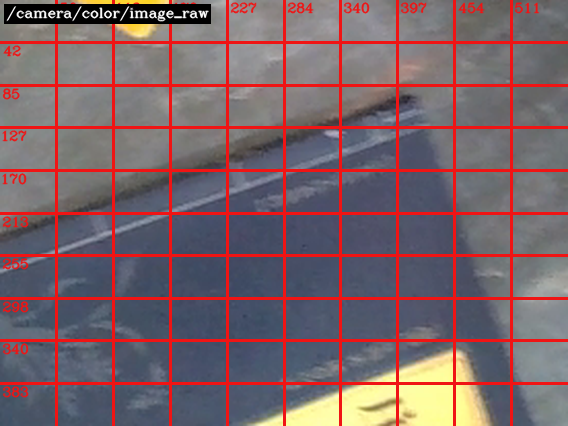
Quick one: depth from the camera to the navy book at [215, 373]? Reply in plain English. Its depth is about 27.8 cm.
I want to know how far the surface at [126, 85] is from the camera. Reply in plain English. I'd say 27.4 cm.
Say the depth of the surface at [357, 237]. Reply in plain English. Its depth is about 27.9 cm.
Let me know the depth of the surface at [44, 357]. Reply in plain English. 27.4 cm.
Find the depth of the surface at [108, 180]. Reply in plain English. Roughly 28.0 cm.
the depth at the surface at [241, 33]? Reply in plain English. 27.6 cm, roughly.
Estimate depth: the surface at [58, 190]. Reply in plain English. I'd estimate 27.8 cm.
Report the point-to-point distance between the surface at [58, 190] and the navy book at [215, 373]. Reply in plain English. Best guess: 8.2 cm.
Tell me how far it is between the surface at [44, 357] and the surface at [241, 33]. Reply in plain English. About 12.7 cm.
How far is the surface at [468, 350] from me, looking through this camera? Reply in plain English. Approximately 28.2 cm.
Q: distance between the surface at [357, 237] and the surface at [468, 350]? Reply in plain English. 5.5 cm
